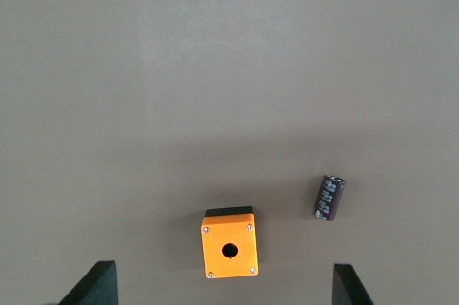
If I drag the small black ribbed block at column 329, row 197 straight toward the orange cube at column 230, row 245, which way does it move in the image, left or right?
Left

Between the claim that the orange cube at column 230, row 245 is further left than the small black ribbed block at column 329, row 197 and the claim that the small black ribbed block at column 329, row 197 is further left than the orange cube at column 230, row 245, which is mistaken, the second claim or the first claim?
The second claim

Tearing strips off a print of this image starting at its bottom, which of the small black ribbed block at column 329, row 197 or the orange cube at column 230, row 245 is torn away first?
The orange cube

